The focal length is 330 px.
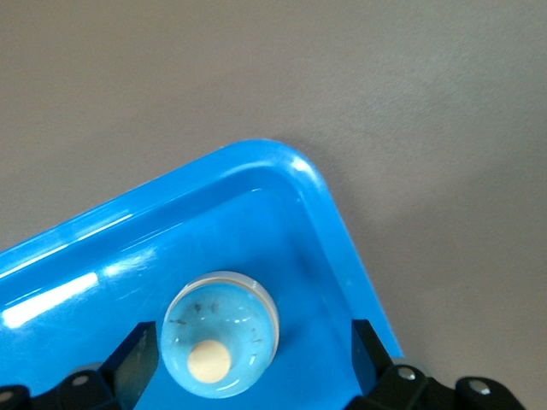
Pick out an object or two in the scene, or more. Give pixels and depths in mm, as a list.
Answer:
- tray [103, 248]: 179 mm
- pale blue bell [220, 335]: 156 mm

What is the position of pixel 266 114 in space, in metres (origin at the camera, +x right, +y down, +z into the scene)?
(-0.005, -0.053, 0.191)

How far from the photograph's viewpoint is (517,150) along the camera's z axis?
0.19m

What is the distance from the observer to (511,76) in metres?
0.19

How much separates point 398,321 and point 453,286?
0.04 m

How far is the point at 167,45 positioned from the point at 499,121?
198 mm

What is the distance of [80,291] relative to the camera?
194mm

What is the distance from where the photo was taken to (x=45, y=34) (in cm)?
19.2

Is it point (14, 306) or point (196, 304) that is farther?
point (14, 306)

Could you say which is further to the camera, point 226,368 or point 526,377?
point 526,377

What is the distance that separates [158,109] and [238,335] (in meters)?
0.13

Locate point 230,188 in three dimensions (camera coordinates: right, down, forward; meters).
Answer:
(-0.024, -0.010, 0.175)

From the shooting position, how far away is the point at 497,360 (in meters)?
0.19

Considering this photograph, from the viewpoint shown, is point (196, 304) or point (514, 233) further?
point (514, 233)

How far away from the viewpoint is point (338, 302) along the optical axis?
0.18 m

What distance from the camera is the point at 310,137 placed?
0.19 meters

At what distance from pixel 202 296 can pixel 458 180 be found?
15.7 cm

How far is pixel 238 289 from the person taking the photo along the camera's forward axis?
0.17 meters
